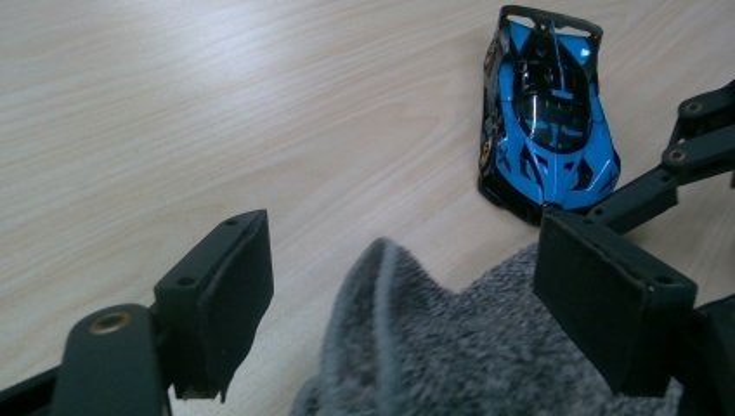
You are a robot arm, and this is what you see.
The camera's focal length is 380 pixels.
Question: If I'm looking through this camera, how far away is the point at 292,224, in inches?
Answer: 7.0

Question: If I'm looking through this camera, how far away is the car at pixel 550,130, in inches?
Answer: 7.8

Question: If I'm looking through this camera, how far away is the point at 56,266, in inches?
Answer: 6.1

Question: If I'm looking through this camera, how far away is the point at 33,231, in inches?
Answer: 6.4

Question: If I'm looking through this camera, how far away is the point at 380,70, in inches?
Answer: 9.7

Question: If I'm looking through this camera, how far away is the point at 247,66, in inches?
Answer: 9.1

